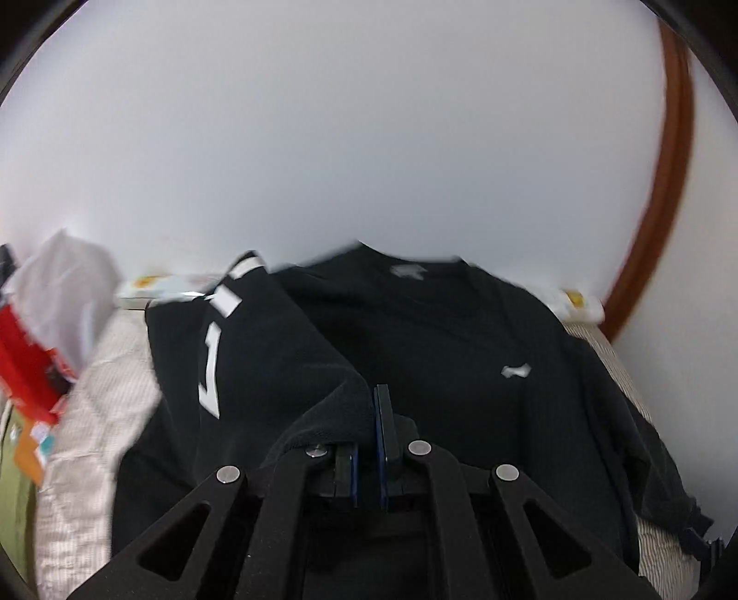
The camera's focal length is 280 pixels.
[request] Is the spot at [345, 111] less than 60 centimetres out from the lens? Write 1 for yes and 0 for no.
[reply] 1
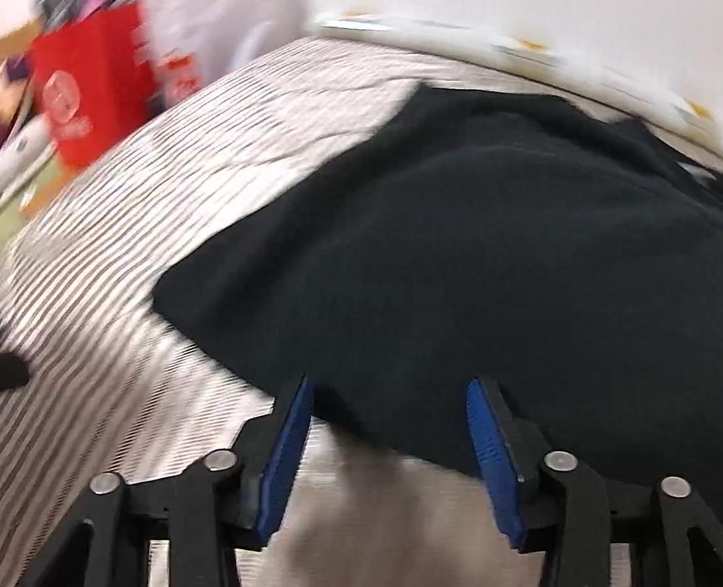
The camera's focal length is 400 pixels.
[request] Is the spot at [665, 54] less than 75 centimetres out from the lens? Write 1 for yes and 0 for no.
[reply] 1
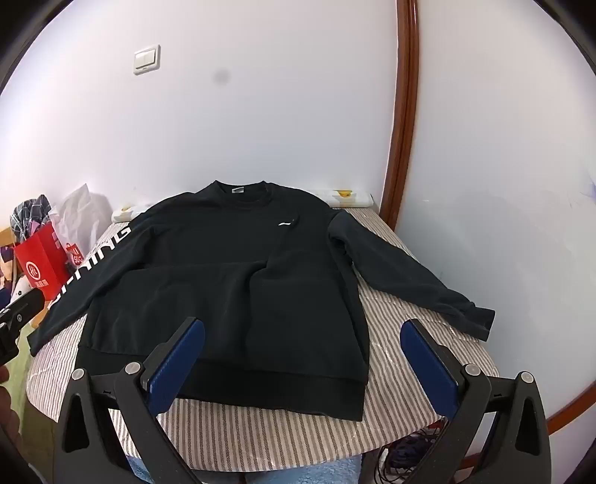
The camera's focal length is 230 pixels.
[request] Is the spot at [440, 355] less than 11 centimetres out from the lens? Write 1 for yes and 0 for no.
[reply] 1
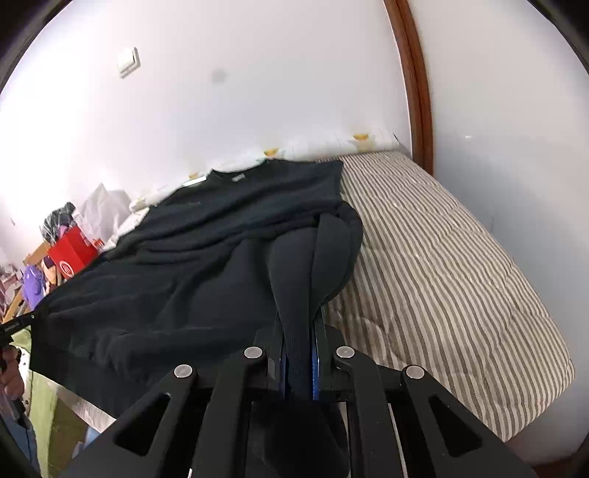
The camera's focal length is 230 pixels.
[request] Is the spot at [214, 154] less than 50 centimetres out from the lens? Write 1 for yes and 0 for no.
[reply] 0
